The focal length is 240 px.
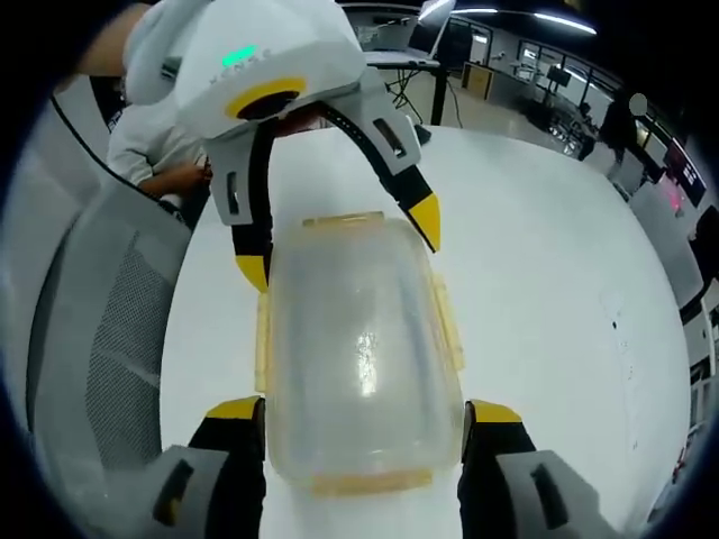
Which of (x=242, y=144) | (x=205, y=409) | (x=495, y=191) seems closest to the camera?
(x=242, y=144)

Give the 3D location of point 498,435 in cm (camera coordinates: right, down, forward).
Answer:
(5.1, 5.6, 6.4)

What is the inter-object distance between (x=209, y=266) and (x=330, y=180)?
20.4 cm

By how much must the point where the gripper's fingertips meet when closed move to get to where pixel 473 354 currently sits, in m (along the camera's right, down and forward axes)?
(0.092, 0.008, 0.065)

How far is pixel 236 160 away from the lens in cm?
10.9

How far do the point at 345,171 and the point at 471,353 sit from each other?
296 mm

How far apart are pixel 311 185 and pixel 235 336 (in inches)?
8.89

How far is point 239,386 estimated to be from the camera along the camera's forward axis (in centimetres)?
18.2

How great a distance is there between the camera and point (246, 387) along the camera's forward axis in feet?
0.598

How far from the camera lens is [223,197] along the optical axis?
0.123 meters

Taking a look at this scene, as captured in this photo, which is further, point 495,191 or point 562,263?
point 495,191

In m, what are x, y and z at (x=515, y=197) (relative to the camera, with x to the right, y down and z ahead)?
(0.248, -0.142, 0.303)

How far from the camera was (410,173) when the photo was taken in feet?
0.406

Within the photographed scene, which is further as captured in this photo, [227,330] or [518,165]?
[518,165]

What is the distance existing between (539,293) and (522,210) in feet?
0.482

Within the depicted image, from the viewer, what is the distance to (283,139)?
0.403 metres

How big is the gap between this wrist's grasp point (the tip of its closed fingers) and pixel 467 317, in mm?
126

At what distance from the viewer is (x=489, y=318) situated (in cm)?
20.9

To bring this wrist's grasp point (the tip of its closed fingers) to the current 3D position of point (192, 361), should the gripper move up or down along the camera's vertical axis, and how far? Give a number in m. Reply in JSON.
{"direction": "down", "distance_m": 0.024}

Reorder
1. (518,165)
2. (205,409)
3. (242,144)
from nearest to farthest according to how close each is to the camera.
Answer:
(242,144), (205,409), (518,165)

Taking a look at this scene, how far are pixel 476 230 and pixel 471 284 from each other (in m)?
0.082

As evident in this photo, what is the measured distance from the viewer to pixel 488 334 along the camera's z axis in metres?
0.201

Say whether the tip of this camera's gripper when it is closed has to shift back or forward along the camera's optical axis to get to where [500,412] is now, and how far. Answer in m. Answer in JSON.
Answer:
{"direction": "back", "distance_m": 0.049}

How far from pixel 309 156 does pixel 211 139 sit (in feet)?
0.965

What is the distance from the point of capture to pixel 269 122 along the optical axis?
0.107m

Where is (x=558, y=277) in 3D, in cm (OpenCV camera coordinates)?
(25.8, -1.0, 22.8)

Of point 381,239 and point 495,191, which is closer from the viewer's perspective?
point 381,239
